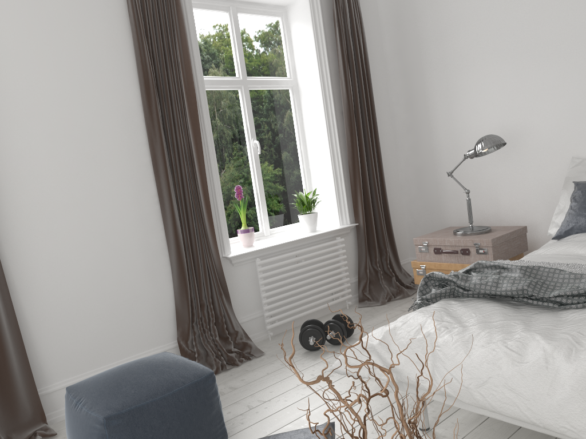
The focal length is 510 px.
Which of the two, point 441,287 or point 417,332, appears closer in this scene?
point 417,332

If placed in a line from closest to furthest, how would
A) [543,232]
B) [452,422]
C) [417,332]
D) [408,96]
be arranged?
1. [417,332]
2. [452,422]
3. [543,232]
4. [408,96]

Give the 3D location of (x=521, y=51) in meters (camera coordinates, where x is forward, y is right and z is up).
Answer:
(3.76, 1.69, 1.25)

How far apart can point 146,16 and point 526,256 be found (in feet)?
8.95

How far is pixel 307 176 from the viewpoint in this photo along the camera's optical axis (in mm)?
4502

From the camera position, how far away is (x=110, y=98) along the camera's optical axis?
121 inches

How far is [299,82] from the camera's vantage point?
442 centimetres

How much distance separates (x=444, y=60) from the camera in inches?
167

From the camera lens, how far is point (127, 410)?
2.01m

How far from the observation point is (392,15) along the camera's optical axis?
15.0ft

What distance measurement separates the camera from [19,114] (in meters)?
2.76

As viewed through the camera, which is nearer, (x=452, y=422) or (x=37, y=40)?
(x=452, y=422)

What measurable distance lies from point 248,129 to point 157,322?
172 centimetres

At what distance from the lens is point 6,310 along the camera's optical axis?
8.66ft

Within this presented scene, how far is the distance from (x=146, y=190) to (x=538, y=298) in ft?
7.54

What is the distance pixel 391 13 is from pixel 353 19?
497 millimetres

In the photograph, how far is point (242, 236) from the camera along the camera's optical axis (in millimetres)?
3833

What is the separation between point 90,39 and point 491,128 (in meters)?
2.98

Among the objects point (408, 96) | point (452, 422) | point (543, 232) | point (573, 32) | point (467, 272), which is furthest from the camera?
point (408, 96)

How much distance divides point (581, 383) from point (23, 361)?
258cm

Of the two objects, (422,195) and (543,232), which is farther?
(422,195)

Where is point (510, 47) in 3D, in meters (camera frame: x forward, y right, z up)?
(3.81, 1.64, 1.30)

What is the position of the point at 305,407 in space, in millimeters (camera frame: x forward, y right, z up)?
(2584, 66, -957)
